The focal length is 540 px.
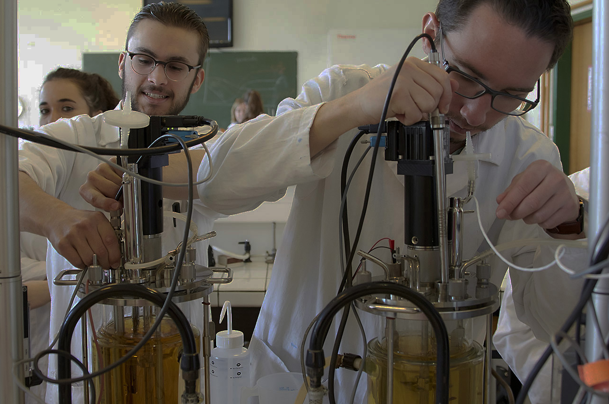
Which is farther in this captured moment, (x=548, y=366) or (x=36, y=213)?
(x=548, y=366)

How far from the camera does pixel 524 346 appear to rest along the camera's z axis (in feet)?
5.81

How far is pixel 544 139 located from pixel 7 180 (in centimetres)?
119

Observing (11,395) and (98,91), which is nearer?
(11,395)

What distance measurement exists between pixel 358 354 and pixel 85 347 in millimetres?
566

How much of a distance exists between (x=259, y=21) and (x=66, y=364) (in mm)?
5070

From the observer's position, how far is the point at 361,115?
2.61 ft

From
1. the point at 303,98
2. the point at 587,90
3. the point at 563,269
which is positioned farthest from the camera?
the point at 587,90

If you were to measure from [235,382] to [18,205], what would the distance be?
2.13ft

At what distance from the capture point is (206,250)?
4.59 feet

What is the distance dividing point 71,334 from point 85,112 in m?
1.81

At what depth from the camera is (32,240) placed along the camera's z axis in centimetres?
196

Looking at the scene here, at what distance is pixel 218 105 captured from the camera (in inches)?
208

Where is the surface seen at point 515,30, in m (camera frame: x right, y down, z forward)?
(0.37, -0.31, 0.97)

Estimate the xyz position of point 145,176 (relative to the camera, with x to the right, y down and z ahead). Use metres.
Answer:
(-0.20, -0.03, 0.66)

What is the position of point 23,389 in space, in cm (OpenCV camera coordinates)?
(-33, 22, 64)

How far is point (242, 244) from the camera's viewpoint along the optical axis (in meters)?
2.97

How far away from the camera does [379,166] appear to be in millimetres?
1196

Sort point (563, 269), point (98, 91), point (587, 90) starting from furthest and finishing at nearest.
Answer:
point (587, 90) > point (98, 91) > point (563, 269)

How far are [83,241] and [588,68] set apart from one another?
3.77m

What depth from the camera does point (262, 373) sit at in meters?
1.19

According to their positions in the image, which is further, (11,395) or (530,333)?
(530,333)

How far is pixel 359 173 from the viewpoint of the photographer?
1.19m
